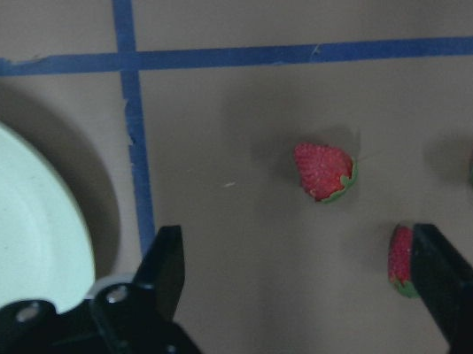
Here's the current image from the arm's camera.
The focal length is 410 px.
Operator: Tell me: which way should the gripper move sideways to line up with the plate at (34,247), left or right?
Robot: left
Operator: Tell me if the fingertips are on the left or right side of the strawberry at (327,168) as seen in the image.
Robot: left
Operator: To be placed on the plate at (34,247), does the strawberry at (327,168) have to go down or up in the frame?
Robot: down
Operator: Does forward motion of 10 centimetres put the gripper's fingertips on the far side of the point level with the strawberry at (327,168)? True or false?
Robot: true
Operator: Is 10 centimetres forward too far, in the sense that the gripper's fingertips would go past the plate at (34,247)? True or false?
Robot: true
